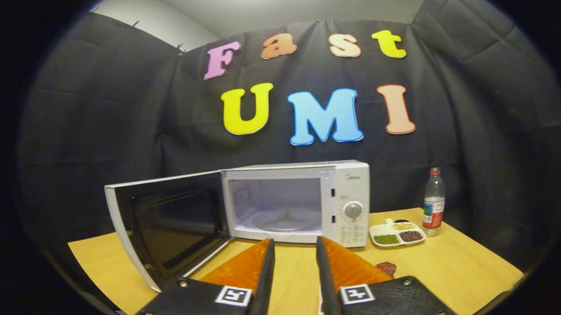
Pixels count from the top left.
- the point at [317, 58] vs the bottle located at [433, 202], which is further away
= point at [317, 58]
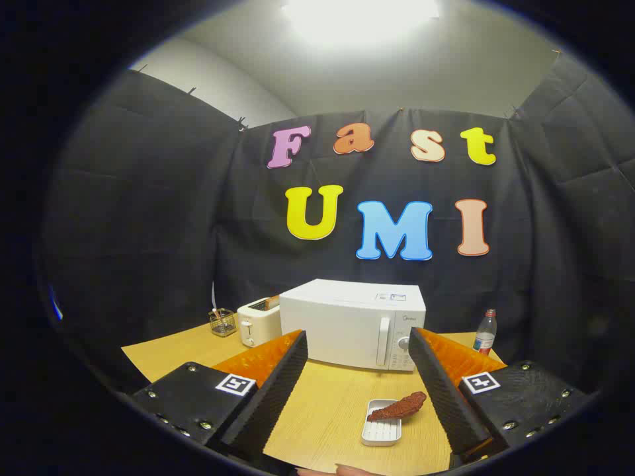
- the white toaster located at [258, 322] vs the white microwave located at [352, 322], which is further away
= white toaster
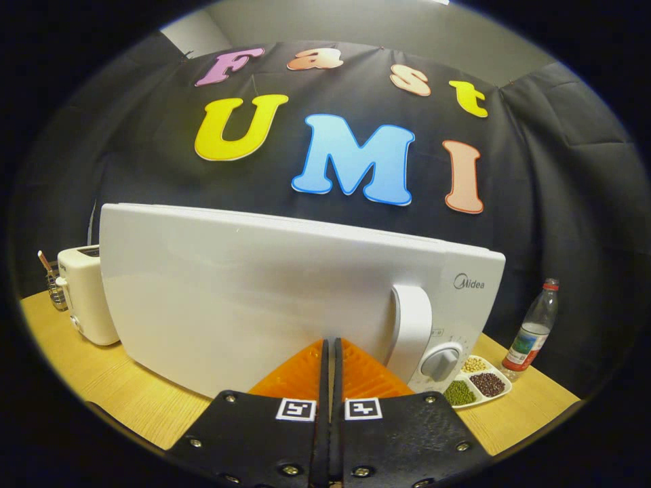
- the point at [486, 149] vs the microwave door located at [248, 298], which is further away
= point at [486, 149]
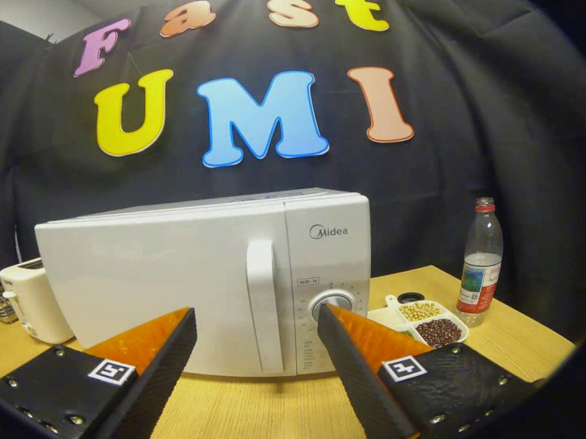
- the point at [440, 119] vs the point at [125, 298], which is further away
= point at [440, 119]
